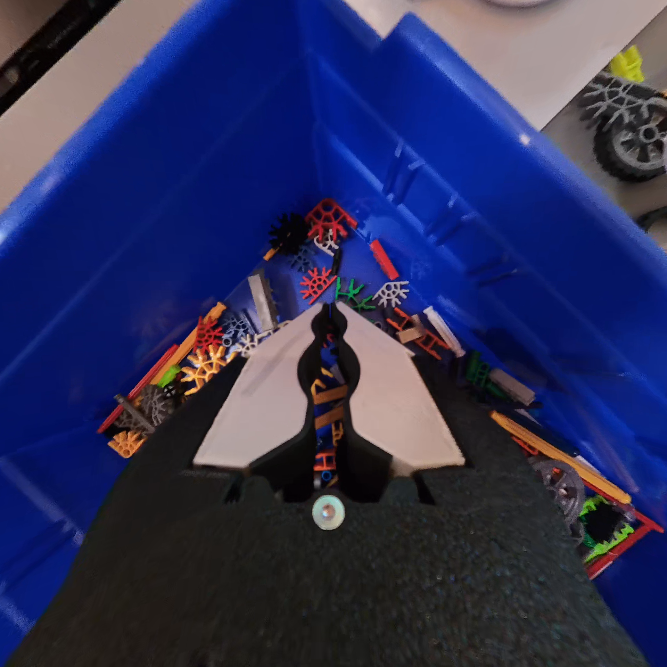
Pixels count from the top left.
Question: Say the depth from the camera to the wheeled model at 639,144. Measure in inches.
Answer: Around 6.0 inches.

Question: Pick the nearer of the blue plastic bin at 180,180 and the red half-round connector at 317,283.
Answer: The blue plastic bin.

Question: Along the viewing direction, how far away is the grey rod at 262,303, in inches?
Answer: Around 5.6 inches.

